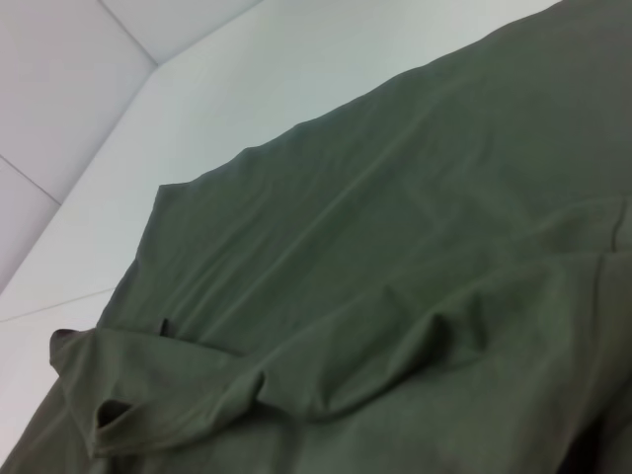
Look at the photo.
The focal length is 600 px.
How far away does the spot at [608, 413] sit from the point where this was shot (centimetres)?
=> 23.9 cm
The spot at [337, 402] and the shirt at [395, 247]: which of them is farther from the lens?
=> the shirt at [395, 247]
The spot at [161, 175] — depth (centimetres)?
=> 78.2 cm
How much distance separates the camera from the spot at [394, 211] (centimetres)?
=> 42.1 cm
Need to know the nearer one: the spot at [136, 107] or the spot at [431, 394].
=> the spot at [431, 394]
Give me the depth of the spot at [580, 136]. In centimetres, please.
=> 35.9 cm
